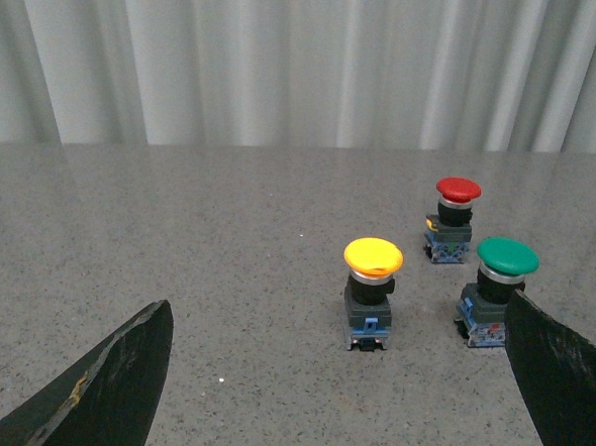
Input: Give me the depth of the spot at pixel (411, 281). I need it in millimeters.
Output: It's 364 mm away.
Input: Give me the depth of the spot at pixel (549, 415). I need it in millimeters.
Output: It's 84 mm away.
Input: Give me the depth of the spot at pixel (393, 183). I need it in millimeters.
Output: It's 557 mm away.
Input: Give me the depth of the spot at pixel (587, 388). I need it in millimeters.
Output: It's 74 mm away.
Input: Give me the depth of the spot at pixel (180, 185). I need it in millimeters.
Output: It's 547 mm away.
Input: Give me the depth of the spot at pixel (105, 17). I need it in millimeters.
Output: It's 632 mm away.
